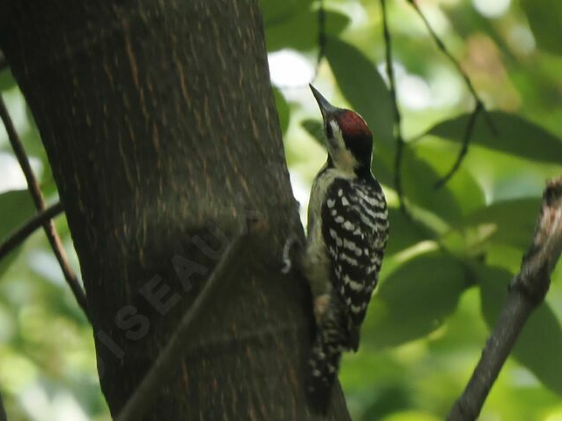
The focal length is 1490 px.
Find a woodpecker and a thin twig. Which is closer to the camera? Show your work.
Woodpecker: pixel (343, 239), depth ≈ 80.0 cm
Thin twig: pixel (37, 194), depth ≈ 66.6 cm
Compare the depths: 66.6 < 80.0
Closer to the camera: thin twig
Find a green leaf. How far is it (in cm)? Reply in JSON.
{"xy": [362, 87], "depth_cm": 69.1}
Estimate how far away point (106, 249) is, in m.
0.56
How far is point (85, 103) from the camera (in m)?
0.57
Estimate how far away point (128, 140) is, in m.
0.57
